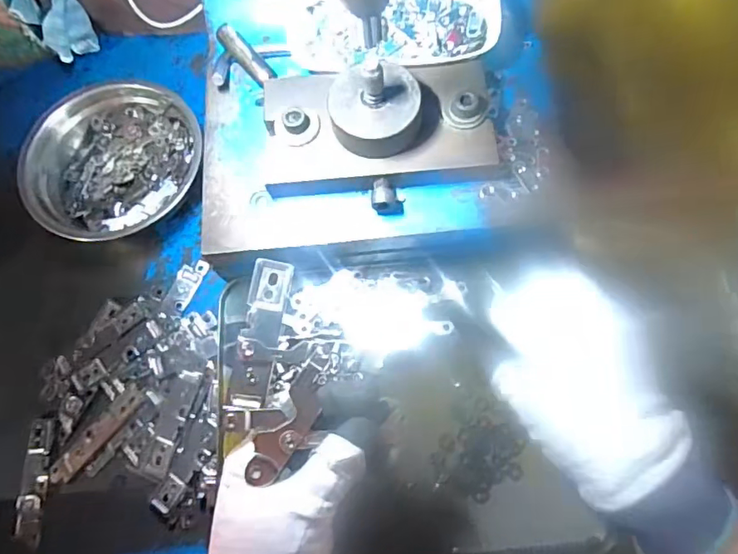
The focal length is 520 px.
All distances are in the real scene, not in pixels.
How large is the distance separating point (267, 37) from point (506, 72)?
0.178m

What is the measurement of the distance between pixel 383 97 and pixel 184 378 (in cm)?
25.6

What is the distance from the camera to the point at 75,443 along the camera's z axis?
1.362 ft

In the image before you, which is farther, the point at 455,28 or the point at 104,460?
the point at 104,460

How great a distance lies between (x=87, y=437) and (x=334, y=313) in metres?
0.219

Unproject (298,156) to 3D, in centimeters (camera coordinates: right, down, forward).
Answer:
(-4.5, -7.8, 33.9)

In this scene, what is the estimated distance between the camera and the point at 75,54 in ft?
1.656

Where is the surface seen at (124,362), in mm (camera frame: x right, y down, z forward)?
(-194, 67, 424)

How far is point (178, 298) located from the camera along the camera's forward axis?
0.443 m

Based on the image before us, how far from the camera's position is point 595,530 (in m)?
0.330

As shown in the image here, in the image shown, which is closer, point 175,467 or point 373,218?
point 373,218

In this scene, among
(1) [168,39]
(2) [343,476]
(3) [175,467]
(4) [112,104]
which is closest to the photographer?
(2) [343,476]

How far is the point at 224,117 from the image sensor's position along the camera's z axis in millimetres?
372

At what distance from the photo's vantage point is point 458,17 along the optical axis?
35.9 cm

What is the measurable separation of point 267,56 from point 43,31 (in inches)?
9.58

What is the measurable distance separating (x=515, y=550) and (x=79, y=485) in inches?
12.70

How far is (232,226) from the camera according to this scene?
0.353 m

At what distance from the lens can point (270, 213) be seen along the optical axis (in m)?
0.357

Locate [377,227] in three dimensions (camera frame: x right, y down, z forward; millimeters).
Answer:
(6, -33, 349)

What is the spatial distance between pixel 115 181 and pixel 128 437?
21.2 centimetres

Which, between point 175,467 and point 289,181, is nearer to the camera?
point 289,181

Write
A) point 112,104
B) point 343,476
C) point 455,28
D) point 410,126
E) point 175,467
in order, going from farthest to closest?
point 112,104, point 175,467, point 455,28, point 410,126, point 343,476

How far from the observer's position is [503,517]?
33.7cm
